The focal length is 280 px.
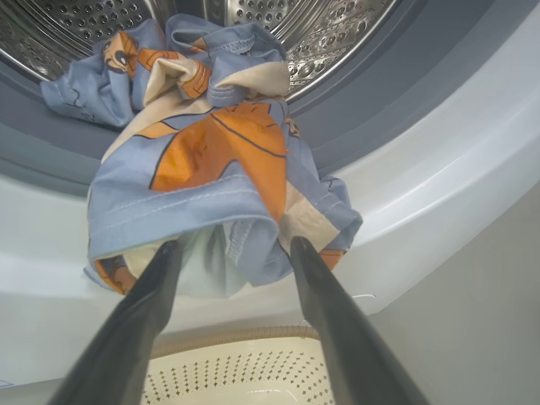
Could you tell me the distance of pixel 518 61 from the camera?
6.44 inches

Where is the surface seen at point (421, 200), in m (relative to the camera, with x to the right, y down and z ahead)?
(0.116, -0.002, 0.223)

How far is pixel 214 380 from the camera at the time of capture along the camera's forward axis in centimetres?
31.3

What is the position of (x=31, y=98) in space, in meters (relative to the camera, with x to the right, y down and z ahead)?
(-0.146, -0.064, 0.150)

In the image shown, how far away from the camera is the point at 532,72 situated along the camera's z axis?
17.3 centimetres

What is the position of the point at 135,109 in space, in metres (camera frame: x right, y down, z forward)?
(-0.080, -0.055, 0.155)

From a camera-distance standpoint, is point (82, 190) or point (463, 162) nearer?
point (82, 190)

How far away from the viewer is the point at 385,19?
0.178 meters

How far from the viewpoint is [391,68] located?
168 millimetres

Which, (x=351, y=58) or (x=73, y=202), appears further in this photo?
(x=351, y=58)

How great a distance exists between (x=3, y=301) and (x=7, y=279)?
1.9 cm

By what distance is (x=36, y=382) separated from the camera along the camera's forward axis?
0.904ft

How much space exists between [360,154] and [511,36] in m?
0.098

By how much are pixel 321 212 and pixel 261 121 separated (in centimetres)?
5.3

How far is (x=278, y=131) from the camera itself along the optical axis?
13.5 centimetres

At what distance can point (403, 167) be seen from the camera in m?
0.207

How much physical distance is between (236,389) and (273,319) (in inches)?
4.48

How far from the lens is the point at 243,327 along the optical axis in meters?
0.290

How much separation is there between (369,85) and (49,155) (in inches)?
7.60

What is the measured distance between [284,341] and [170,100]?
25.1 centimetres

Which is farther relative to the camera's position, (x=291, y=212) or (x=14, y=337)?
(x=14, y=337)
